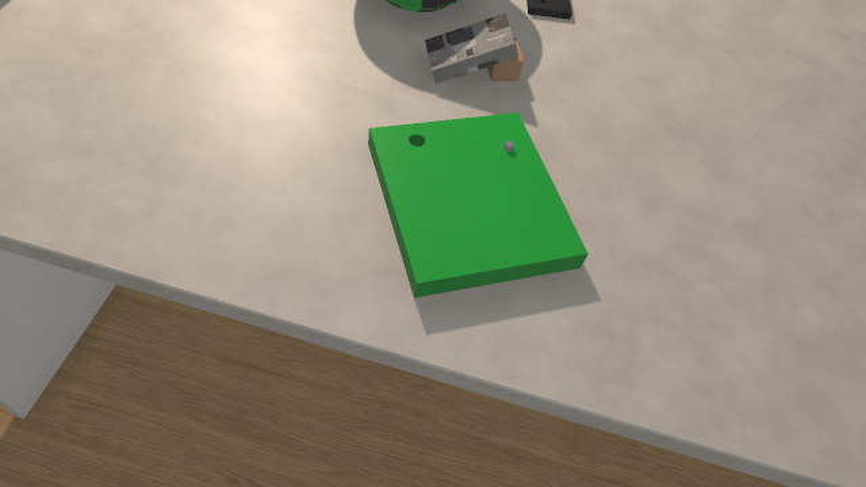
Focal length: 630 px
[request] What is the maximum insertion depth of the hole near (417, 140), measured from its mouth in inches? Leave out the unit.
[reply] 0.6
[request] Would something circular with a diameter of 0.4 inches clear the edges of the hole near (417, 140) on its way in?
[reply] yes
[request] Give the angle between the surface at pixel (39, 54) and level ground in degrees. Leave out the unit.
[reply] 0
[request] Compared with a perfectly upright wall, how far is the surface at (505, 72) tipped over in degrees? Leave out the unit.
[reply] 0
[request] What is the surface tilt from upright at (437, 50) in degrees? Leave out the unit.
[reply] 67
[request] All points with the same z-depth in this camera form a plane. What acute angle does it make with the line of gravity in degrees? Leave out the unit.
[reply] 54
